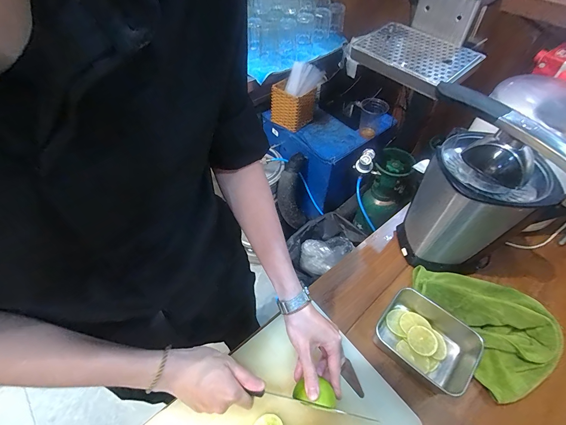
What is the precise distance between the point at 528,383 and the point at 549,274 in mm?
260

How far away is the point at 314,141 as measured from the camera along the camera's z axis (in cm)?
108.0

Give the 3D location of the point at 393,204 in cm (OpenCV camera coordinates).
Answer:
(42.2, -2.9, 109.6)

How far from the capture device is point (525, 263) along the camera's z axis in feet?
1.93

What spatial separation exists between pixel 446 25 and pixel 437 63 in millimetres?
115

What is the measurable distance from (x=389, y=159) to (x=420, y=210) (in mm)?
534

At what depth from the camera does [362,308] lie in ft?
1.67

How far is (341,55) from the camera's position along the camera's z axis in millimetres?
1110

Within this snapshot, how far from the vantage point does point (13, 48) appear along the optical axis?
153 millimetres

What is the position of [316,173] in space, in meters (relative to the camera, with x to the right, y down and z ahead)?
(0.127, -0.148, 1.086)

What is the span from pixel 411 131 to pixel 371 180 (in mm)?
256

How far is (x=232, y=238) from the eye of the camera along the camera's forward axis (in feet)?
1.49

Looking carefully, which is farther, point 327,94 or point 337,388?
point 327,94

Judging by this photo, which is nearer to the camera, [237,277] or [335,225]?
[237,277]

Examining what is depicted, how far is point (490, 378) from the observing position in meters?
0.44

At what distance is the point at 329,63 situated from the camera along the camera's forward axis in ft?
3.82

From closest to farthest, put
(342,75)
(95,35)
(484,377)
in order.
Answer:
1. (95,35)
2. (484,377)
3. (342,75)

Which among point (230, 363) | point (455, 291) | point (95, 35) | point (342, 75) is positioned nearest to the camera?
point (95, 35)

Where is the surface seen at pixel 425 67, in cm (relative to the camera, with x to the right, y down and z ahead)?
(29.2, -29.6, 58.7)

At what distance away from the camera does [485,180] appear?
0.43m

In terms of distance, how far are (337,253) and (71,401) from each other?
1141 millimetres

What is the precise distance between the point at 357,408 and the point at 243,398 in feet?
0.58

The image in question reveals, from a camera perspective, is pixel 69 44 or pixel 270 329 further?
pixel 270 329
